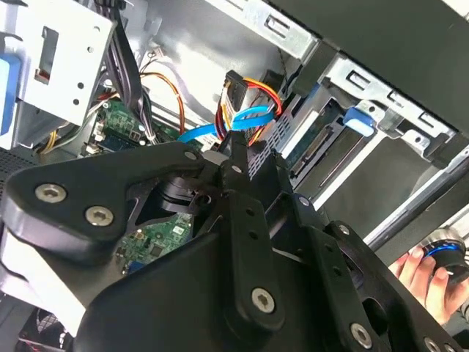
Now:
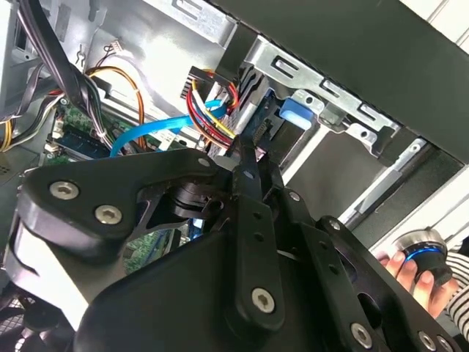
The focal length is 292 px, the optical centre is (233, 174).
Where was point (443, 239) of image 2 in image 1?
[461, 237]
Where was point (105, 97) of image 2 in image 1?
hidden
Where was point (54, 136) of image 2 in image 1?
[97, 138]
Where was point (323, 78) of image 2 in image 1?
[391, 90]
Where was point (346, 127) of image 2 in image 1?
[400, 133]
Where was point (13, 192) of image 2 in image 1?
hidden
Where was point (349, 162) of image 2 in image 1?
[388, 164]
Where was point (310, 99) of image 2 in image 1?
[372, 108]
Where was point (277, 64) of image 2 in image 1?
[351, 78]
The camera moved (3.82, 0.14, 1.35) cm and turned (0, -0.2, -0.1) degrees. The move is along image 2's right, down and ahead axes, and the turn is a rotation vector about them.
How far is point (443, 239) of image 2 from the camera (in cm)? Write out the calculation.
In image 1: (461, 237)
Lens distortion: small
With the camera's turn undone = (461, 237) rotated by (0, 0.2, 0.1) degrees = (463, 238)
Shift in x = 463 - 443 = 20 px
Pixels from centre = 463 - 233 = 230 px
Depth = (focal length × move right - pixels from centre × move ahead) / shift = (292 × 3.82 - 230 × 1.35) / 20 = (1115.44 - 310.5) / 20 = 804.94 / 20 = 40.2 cm
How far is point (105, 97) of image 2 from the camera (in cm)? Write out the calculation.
In image 1: hidden, so can't triangulate
Estimated depth ≈ 30.0 cm
